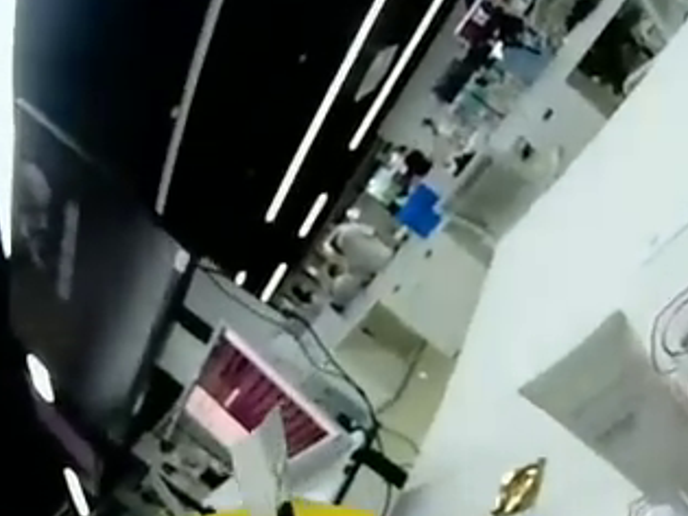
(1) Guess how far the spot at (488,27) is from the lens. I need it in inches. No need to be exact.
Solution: 181
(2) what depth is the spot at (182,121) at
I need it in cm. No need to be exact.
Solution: 309
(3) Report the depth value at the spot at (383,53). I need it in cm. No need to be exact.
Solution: 564
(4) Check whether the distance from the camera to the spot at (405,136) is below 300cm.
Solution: No
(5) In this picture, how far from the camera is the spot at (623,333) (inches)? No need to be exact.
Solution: 6
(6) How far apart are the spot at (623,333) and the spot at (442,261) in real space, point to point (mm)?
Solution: 2686
